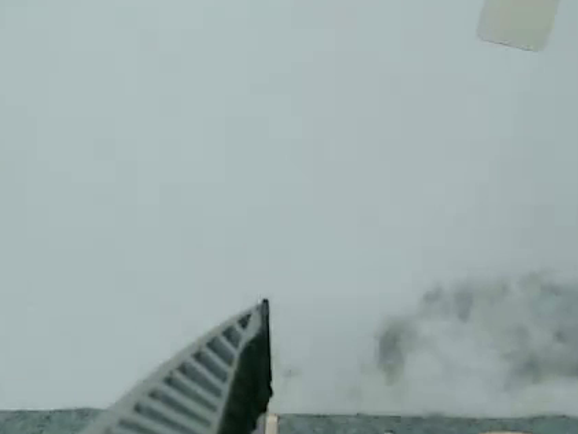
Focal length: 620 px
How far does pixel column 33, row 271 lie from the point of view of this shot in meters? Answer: 0.458 m.
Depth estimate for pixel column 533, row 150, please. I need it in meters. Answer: 0.444 m.
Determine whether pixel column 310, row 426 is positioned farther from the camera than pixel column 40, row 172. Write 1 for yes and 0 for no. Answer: 1
